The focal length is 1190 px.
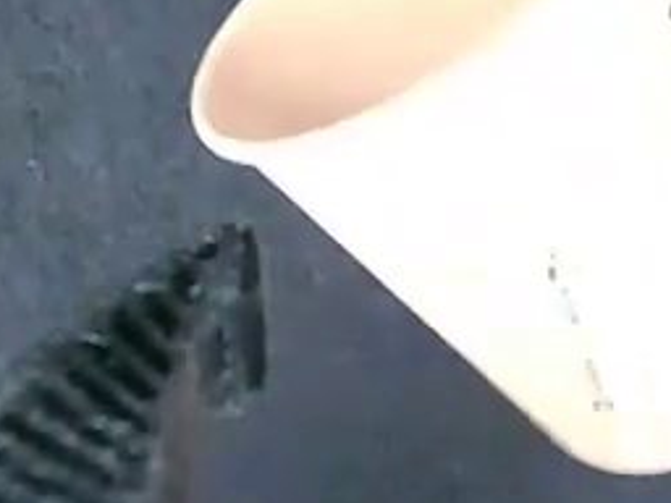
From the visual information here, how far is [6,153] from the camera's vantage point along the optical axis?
0.721 feet

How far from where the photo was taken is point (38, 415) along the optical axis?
102 millimetres

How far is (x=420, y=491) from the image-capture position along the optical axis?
0.852ft

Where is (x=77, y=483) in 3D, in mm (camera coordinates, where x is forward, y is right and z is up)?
(97, -20, -18)

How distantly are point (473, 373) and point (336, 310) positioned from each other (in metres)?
0.031

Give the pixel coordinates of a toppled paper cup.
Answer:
[467, 106]

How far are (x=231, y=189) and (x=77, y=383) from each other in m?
0.122

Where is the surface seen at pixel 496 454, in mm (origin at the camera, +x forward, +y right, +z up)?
(255, 34, -42)

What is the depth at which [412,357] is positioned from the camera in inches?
9.56

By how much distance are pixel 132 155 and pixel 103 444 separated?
0.127 m

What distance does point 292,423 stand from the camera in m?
0.251

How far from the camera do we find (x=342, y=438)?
0.253 meters

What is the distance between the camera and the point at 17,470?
0.097 metres

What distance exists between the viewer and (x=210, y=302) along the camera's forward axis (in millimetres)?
118
